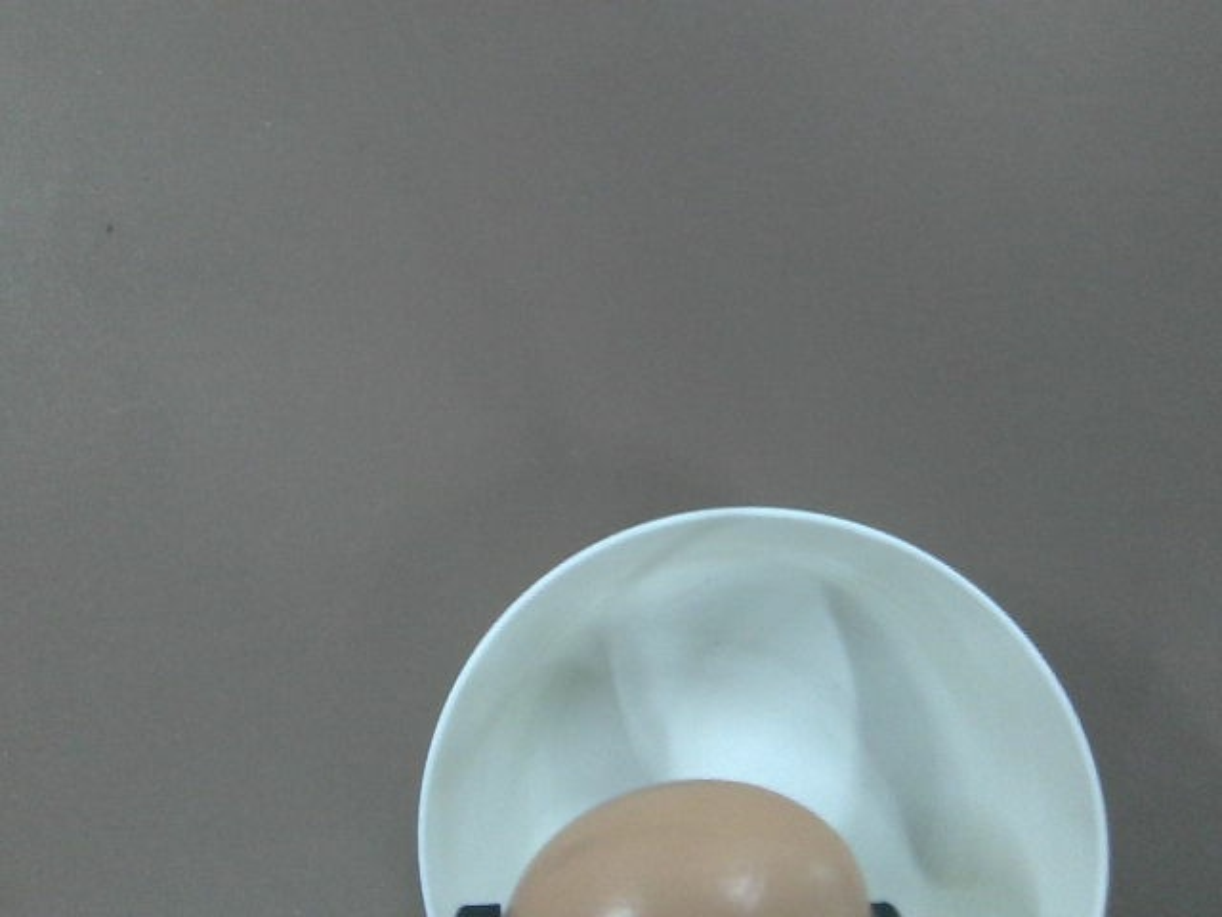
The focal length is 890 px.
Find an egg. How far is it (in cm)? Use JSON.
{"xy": [690, 849], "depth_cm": 14.0}
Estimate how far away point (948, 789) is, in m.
0.188
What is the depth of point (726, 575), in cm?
19.5
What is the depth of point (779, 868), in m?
0.139
